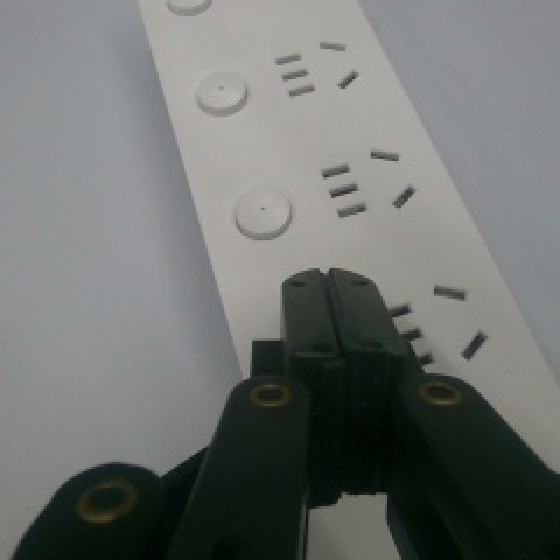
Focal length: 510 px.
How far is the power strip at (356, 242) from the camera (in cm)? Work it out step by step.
True size ≈ 6.7 cm
Endpoints: (225, 311), (455, 191)
Size in pixels = √((455 - 225)² + (311 - 191)²) = 259 px
Depth = focal length × true size / size in pixels = 510 × 6.7 / 259 = 13.2 cm
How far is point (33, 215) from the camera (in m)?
0.17
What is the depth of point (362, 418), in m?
0.08
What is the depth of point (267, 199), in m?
0.13
